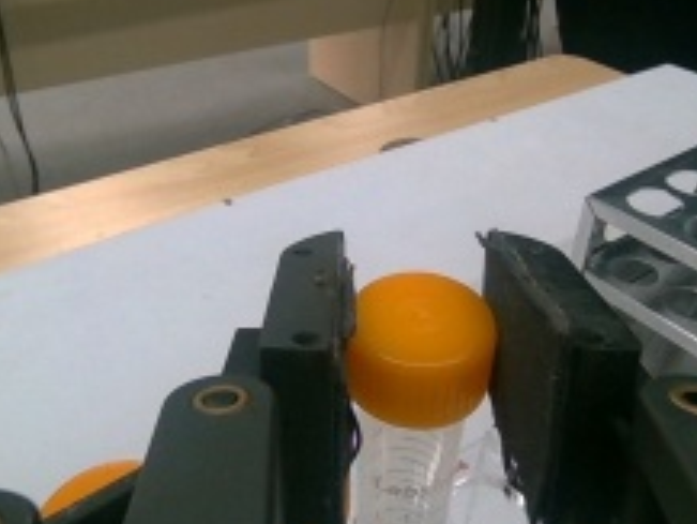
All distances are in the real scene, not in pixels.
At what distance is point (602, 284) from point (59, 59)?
139.0cm

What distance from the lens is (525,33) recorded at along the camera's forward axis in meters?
1.480

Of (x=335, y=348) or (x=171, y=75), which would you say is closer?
(x=335, y=348)

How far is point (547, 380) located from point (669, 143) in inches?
16.81

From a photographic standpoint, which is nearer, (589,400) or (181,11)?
(589,400)

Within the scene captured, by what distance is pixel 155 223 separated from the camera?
0.365 metres

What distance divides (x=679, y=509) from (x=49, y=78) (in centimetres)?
153.9

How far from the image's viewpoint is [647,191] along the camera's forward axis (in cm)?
25.2

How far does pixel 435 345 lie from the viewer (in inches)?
3.61

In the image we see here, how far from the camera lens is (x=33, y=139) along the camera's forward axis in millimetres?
1961

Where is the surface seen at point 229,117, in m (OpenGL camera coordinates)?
(-0.356, 0.432, -2.106)

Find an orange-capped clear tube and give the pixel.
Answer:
(419, 348)

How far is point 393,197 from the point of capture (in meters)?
0.389

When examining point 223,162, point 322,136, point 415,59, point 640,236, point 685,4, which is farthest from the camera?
point 415,59

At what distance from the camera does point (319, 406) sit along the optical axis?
3.00 inches

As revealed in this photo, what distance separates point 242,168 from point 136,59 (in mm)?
1147

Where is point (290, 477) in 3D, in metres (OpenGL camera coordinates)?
(-0.006, -0.024, -0.078)

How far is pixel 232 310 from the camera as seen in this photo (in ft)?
1.005
